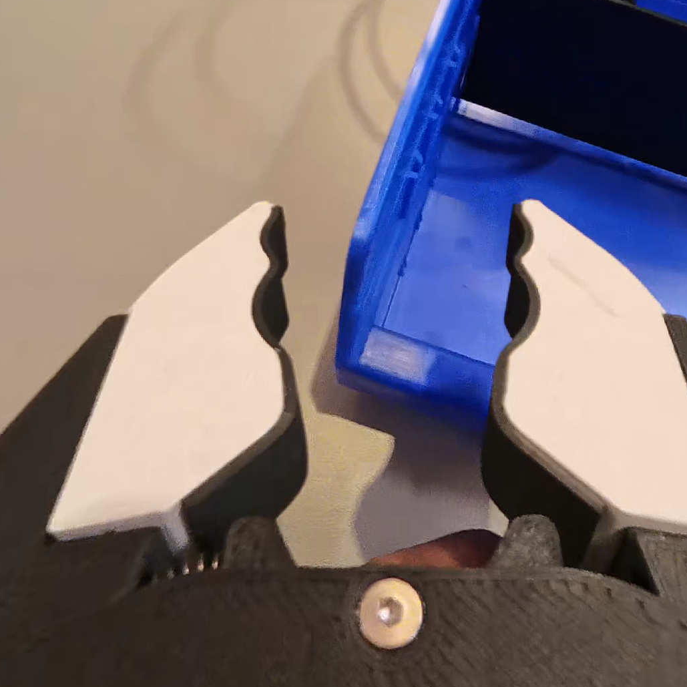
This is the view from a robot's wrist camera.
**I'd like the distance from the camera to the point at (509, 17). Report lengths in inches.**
7.2 in

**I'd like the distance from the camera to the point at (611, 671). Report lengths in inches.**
2.0 in

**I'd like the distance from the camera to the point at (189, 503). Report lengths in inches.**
2.8 in

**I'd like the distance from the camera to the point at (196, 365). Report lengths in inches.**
3.4 in

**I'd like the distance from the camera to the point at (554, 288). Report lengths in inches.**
3.7 in

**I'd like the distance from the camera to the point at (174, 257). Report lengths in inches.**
8.8 in

